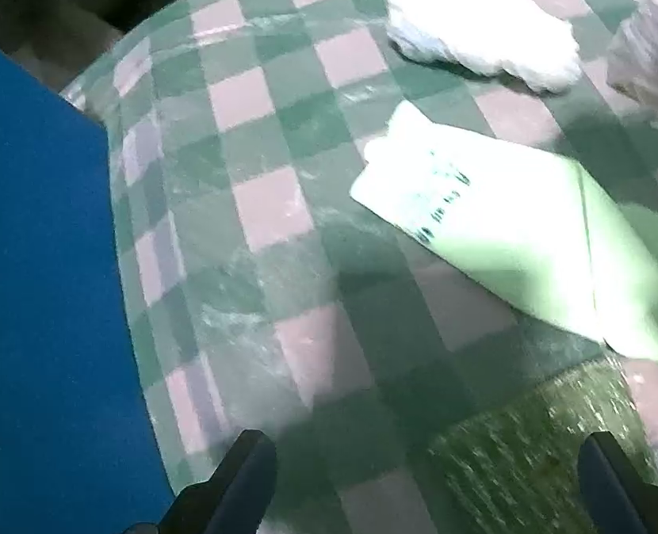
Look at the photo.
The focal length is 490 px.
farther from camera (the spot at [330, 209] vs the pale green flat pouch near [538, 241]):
spot at [330, 209]
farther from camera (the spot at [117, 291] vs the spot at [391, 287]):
spot at [117, 291]
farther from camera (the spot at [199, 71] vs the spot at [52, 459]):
spot at [199, 71]
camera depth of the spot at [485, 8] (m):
0.18
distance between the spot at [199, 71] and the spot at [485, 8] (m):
0.15
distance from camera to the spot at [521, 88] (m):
0.21
